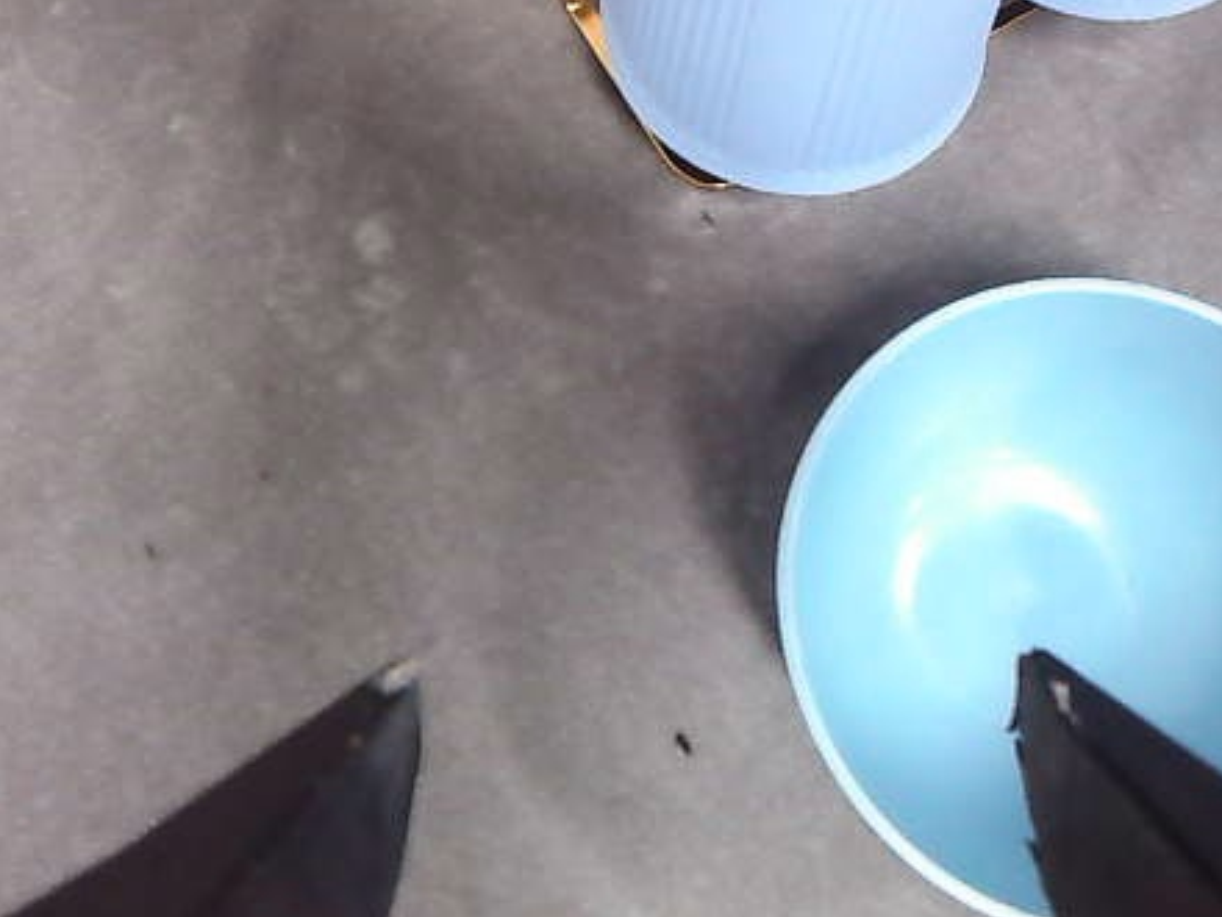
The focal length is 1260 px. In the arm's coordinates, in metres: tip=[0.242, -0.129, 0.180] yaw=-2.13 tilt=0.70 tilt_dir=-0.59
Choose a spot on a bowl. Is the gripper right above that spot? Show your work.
Bowl: pixel (1092, 473)
Where the gripper would land: (711, 774)
Gap right in the image: about 0.085 m
Gap up in the image: about 0.064 m
Image right, in the arm's axes = (cos(yaw), sin(yaw)) = (cos(-2.13), sin(-2.13)) = (-0.531, -0.848)
Image up, in the arm's axes = (-sin(yaw), cos(yaw)) = (0.848, -0.531)
Move = gap right * image right + gap up * image up = 0.085 * (-0.531, -0.848) + 0.064 * (0.848, -0.531) = (0.009, -0.106) m
Goal = tip + move = (0.242, -0.129) + (0.009, -0.106) = (0.251, -0.235) m
Length of the move = sqrt(0.009^2 + (-0.106)^2) = 0.106 m
Lined up (within 0.02 m)? 0.106 >= 0.02, so no
